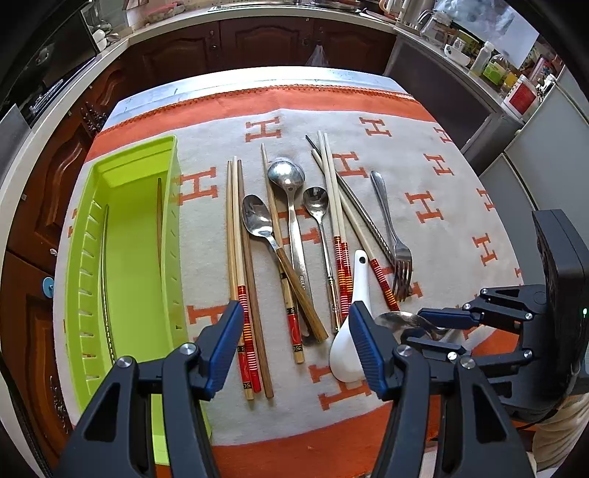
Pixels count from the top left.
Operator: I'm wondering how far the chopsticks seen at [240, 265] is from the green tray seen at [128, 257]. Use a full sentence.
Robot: The Euclidean distance from the green tray seen at [128, 257] to the chopsticks seen at [240, 265] measures 121 mm.
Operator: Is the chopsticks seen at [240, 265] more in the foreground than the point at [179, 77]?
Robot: yes
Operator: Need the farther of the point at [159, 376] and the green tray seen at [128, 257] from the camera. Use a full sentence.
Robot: From the camera's viewpoint, the farther of the point at [159, 376] and the green tray seen at [128, 257] is the green tray seen at [128, 257].
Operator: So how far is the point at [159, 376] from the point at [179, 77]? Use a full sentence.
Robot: A straight line from the point at [159, 376] to the point at [179, 77] would be 994 mm long.
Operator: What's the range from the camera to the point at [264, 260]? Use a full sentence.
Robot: The picture puts the point at [264, 260] at a depth of 199 mm.
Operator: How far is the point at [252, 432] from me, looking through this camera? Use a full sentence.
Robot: The point at [252, 432] lies at roughly 139 mm from the camera.
